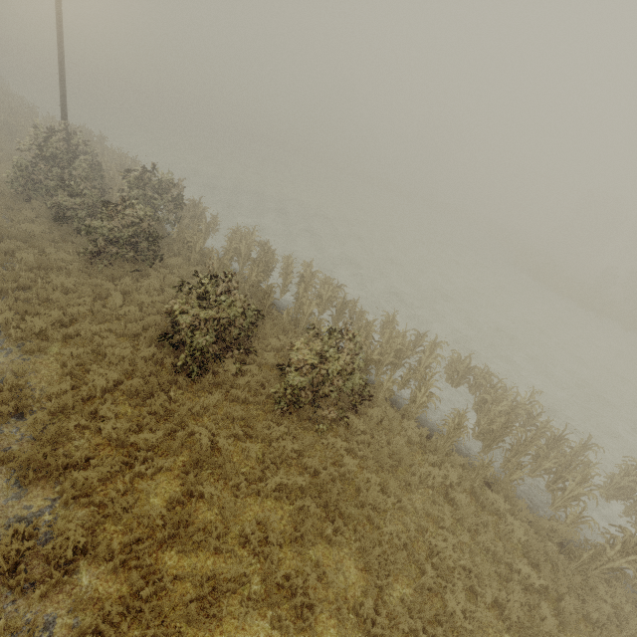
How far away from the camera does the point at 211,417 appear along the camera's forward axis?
27.8 ft

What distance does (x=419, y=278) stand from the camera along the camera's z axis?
82.3 feet

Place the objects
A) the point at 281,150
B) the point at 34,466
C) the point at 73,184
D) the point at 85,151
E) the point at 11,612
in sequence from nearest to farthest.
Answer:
the point at 11,612, the point at 34,466, the point at 73,184, the point at 85,151, the point at 281,150

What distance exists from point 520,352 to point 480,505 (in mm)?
12978

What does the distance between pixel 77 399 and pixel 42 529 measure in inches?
111

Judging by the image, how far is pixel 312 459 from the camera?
8.04 meters

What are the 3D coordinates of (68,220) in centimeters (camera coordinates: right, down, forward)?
(-1149, -450, 1462)

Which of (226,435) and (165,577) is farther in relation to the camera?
(226,435)

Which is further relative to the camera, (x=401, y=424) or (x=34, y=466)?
(x=401, y=424)

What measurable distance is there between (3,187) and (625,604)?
27683 mm

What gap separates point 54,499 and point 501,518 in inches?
413

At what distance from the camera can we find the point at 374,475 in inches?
310

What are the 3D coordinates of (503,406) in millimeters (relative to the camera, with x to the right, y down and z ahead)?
(6653, 3174, 11477)

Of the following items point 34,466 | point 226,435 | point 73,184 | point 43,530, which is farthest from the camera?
point 73,184

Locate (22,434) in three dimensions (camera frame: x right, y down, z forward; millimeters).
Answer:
(-6264, 2453, 6738)

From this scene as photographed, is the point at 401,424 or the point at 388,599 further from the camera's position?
the point at 401,424

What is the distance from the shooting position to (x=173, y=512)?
5.96 meters

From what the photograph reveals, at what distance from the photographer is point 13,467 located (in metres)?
5.77

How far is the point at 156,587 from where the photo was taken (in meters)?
5.32

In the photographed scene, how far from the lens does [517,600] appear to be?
268 inches
